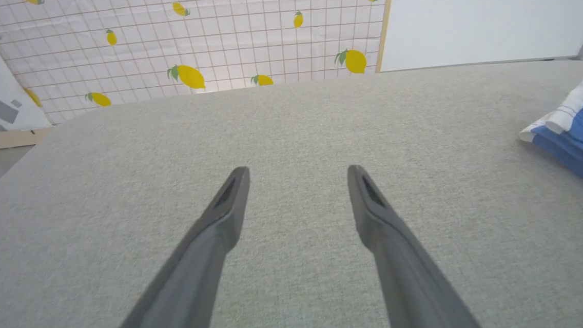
**Question:** From this vantage point, how far off is the spot at pixel (230, 195)? No need to be exact.
**Answer:** 3 inches

**Question:** Distance from camera to the spot at pixel (266, 34) minus distance to the spot at pixel (342, 149): what is it? No need to be exact.
**Answer:** 22 inches

**Question:** The spot at pixel (125, 28) closer than 10 inches to the lens?
**Answer:** No

**Question:** Between the spot at pixel (125, 28) and the lemon-print wall at (192, 32), what's the distance? No need to be exact.
**Answer:** 8 inches

